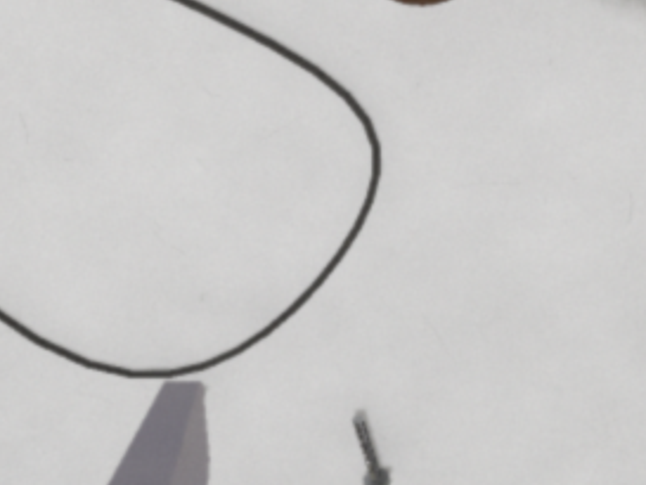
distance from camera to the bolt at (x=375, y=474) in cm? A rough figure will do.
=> 46 cm
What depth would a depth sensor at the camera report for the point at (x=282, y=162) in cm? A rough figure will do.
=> 39 cm
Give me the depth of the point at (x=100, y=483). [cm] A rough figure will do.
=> 48 cm
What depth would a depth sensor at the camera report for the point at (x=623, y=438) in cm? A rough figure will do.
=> 46 cm
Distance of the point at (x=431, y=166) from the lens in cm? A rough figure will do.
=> 39 cm
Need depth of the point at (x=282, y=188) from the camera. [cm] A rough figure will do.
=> 40 cm
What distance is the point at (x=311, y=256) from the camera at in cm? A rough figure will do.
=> 41 cm
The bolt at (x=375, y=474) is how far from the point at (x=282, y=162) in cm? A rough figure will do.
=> 15 cm
